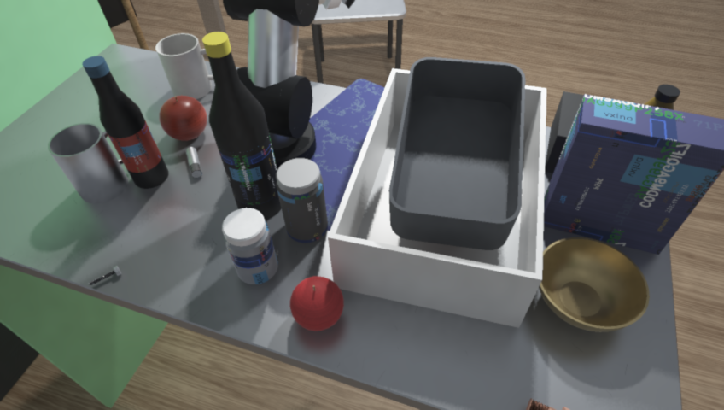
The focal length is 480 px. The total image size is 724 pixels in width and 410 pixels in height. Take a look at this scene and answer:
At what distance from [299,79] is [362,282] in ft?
1.117

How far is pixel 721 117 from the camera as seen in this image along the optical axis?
2301 mm

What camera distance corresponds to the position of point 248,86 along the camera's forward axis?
76.8 centimetres

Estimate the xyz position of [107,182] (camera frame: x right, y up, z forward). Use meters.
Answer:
(-0.420, 0.037, 0.794)

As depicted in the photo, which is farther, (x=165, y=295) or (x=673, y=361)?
(x=165, y=295)

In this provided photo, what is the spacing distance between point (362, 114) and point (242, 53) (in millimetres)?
2063

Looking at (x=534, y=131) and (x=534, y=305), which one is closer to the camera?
(x=534, y=305)

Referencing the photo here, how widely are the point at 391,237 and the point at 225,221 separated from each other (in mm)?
253

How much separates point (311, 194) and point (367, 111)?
1.135 ft

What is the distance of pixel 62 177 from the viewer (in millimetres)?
857

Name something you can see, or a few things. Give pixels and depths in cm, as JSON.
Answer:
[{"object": "bowl", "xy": [592, 284], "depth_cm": 68.3}, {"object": "jar", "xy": [302, 200], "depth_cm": 66.7}, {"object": "mug", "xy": [184, 66], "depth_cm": 93.9}]

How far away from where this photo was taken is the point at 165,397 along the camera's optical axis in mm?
1494

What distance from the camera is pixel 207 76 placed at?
3.266 ft

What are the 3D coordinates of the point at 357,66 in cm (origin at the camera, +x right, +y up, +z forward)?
(-2.6, 76.6, 265.8)

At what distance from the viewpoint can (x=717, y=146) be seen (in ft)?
1.872

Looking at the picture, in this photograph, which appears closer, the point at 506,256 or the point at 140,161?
the point at 506,256

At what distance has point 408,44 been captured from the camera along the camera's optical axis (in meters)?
2.788

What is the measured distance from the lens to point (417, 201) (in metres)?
0.686
